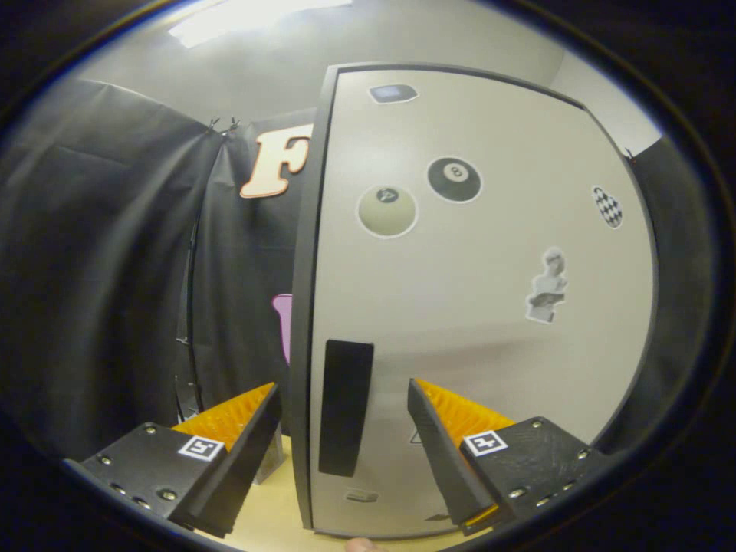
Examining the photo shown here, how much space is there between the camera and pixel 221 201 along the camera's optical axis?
27.74 inches

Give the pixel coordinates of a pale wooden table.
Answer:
[280,520]

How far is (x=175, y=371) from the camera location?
0.60m

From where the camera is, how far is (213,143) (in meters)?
0.72

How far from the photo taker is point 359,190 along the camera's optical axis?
190 mm

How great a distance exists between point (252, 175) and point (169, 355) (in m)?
0.72

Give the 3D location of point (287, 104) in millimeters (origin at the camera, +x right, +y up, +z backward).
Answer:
(-299, 795, -740)

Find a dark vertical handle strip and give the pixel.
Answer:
(345, 406)

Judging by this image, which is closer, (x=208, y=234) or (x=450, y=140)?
(x=450, y=140)

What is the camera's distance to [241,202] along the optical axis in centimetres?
69.0

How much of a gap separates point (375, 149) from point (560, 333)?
230 millimetres

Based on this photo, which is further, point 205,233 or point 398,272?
point 205,233

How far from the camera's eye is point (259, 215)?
0.67 metres

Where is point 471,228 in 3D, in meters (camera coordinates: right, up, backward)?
(0.076, 0.040, -0.172)

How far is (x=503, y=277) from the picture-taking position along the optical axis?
6.44 inches

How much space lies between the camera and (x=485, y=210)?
0.560ft

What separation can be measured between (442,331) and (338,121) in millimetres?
236

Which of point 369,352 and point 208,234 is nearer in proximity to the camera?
point 369,352

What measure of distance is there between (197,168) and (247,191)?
0.26 meters
